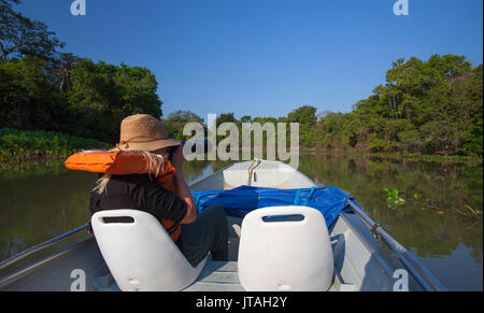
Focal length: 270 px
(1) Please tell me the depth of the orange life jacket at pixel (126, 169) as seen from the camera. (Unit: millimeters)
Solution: Approx. 1086 millimeters.
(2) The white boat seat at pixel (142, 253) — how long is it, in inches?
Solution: Approx. 20.7 inches.
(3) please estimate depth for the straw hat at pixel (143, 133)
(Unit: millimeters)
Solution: Approx. 1329 millimeters.
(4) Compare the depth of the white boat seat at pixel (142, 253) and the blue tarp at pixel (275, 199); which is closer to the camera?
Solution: The white boat seat.
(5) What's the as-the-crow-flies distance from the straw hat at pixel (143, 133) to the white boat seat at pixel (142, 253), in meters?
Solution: Approx. 0.564 meters.
